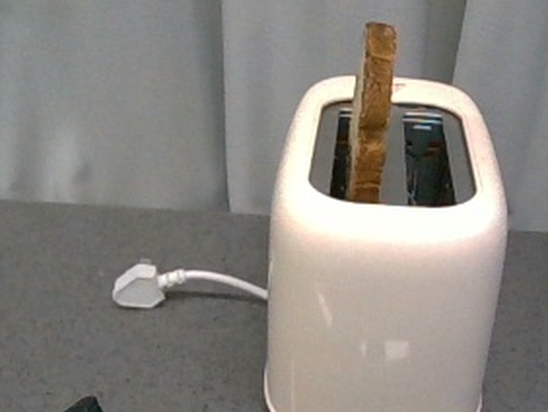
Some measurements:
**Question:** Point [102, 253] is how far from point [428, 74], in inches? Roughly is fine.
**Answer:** About 12 inches.

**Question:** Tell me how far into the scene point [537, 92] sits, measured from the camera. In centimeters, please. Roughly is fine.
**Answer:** About 64 centimeters.

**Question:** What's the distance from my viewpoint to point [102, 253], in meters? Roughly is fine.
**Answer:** About 0.67 meters.

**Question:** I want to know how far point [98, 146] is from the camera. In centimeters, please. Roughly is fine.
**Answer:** About 73 centimeters.

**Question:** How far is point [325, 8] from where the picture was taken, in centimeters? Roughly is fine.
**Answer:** About 63 centimeters.

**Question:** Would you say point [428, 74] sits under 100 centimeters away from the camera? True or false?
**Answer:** True.

